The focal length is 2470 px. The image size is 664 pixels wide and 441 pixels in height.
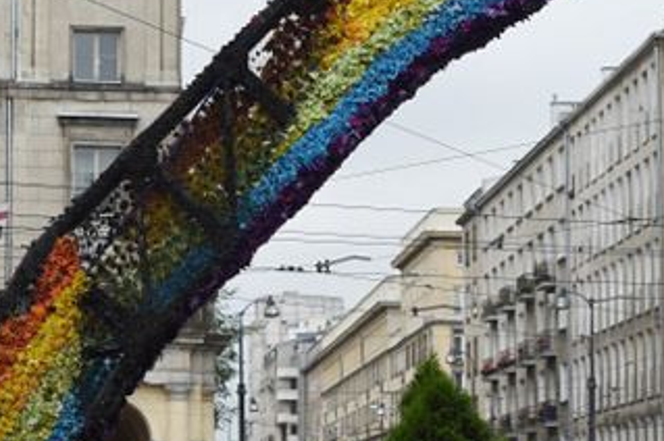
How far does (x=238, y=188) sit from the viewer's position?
1458cm

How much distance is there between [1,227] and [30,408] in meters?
45.1

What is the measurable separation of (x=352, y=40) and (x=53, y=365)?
2702mm

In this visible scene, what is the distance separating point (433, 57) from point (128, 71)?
1848 inches

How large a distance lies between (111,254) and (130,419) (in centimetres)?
4796

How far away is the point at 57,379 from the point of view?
14911 mm

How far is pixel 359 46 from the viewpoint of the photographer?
47.0 feet

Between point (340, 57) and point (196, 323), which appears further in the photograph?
point (196, 323)

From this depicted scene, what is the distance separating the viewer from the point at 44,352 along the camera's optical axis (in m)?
15.0

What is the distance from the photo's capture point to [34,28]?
61.1 metres

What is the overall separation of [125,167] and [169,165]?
282 millimetres

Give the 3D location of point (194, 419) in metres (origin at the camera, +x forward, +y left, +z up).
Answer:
(60.85, 3.38, -4.89)

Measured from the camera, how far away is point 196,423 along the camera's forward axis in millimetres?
60977

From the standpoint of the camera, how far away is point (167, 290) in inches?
584

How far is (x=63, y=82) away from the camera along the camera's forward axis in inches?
2401

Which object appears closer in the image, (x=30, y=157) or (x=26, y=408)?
(x=26, y=408)

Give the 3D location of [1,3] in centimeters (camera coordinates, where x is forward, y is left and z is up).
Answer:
(6111, 820, 539)

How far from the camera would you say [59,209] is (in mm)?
61525

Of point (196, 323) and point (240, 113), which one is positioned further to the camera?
point (196, 323)

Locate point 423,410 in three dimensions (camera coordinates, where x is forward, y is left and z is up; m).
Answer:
(19.05, -0.71, -1.47)

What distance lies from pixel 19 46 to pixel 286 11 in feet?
155
